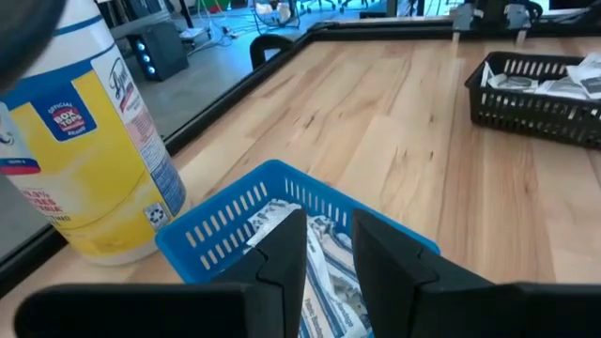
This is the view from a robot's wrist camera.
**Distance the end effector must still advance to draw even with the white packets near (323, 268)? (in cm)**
5.6

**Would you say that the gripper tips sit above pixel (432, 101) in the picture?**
no

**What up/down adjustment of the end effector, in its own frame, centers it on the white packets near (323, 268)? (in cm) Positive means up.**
-6.1

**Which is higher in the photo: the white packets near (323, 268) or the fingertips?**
the fingertips

